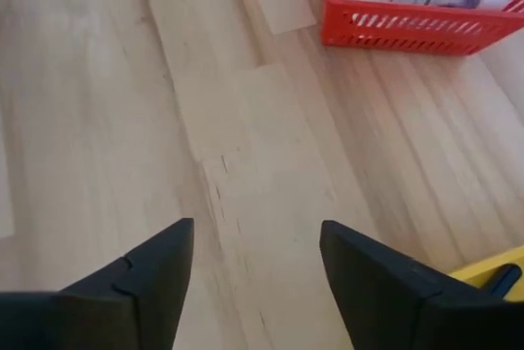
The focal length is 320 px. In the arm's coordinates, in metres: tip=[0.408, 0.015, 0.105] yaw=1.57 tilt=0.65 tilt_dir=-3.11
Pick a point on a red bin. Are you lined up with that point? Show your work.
Red bin: at (427, 29)
Spot straight below the gripper: (253, 250)
Error right in the picture ~ 0.126 m
Error up in the picture ~ 0.152 m
Picture right, in the arm's axes = (cos(yaw), sin(yaw)) = (cos(1.57), sin(1.57)) = (0.001, 1.000)
Picture up, in the arm's axes = (-sin(yaw), cos(yaw)) = (-1.000, 0.001)
Move = error right * picture right + error up * picture up = 0.126 * (0.001, 1.000) + 0.152 * (-1.000, 0.001) = (-0.152, 0.126) m
Goal = tip + move = (0.408, 0.015) + (-0.152, 0.126) = (0.256, 0.141) m
Length of the move = sqrt((-0.152)**2 + 0.126**2) = 0.197 m
Lined up (within 0.02 m)? 0.197 >= 0.02, so no
